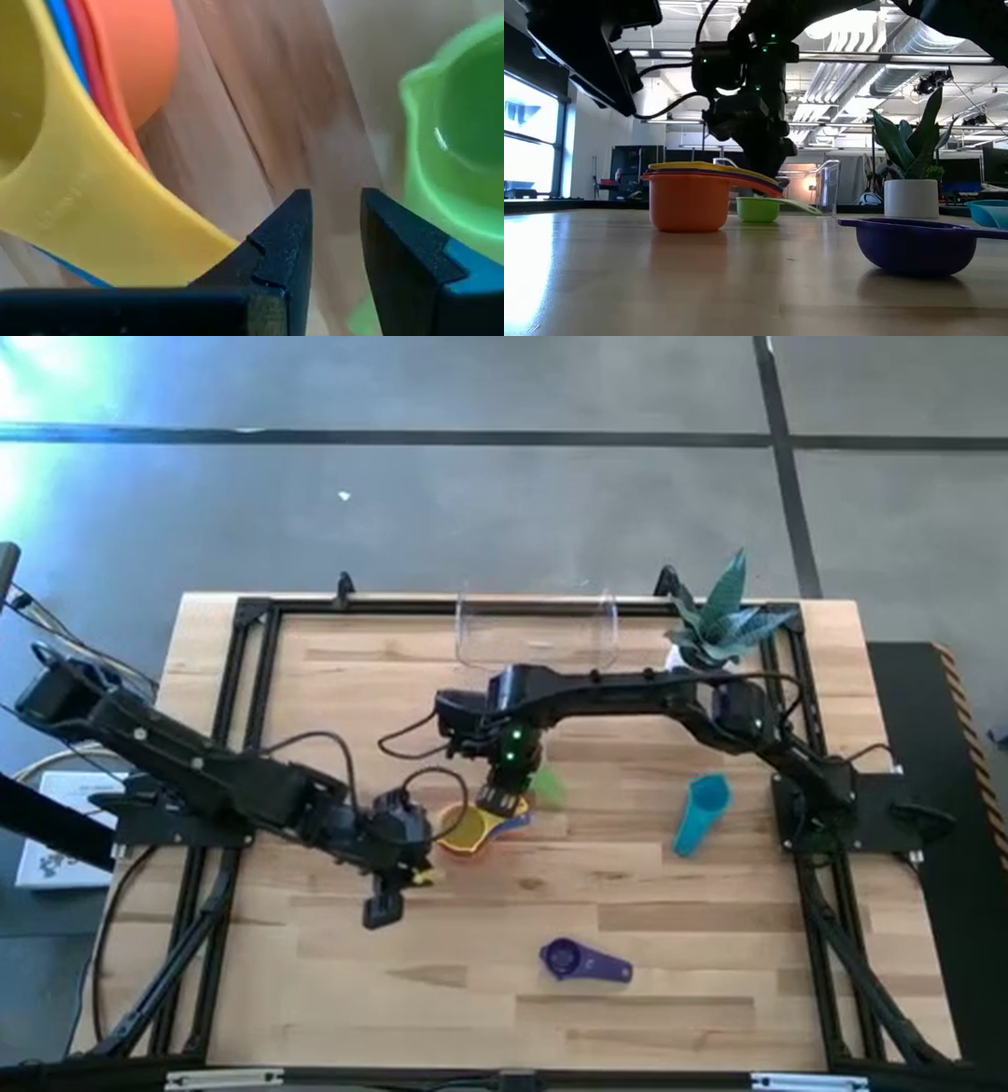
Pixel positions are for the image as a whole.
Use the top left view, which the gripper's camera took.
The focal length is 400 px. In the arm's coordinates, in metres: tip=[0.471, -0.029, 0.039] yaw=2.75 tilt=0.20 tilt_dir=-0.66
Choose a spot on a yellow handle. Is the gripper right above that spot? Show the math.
Yellow handle: at (89, 209)
Going straight down, the gripper lands at: (352, 154)
Error right in the image ≈ -0.057 m
Error up in the image ≈ 0.007 m (measured parallel to the ground, though from here the point appears below the landing spot)
Image right, in the arm's axes = (cos(yaw), sin(yaw)) = (cos(2.75), sin(2.75)) = (-0.924, 0.382)
Image up, in the arm's axes = (-sin(yaw), cos(yaw)) = (-0.382, -0.924)
Move = error right * image right + error up * image up = -0.057 * (-0.924, 0.382) + 0.007 * (-0.382, -0.924) = (0.050, -0.028) m
Target = tip + move = (0.471, -0.029) + (0.050, -0.028) = (0.521, -0.057) m
Distance to move = sqrt(0.050^2 + (-0.028)^2) = 0.057 m
Lined up (within 0.02 m)? 0.057 >= 0.02, so no
